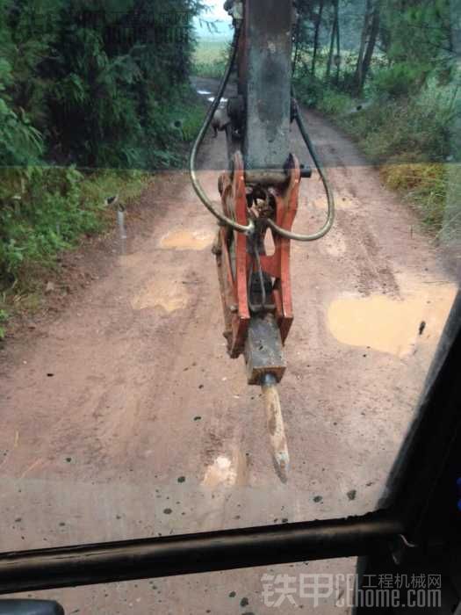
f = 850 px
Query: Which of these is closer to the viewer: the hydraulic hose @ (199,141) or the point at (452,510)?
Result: The point at (452,510).
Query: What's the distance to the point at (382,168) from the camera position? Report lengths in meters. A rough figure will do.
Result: Roughly 4.0 m.
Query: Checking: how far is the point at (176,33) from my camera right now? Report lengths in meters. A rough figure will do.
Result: Roughly 3.8 m.
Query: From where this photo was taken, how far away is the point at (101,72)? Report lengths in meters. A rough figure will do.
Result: Roughly 3.9 m.
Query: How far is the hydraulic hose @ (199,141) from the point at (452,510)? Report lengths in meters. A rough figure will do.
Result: Roughly 2.1 m.
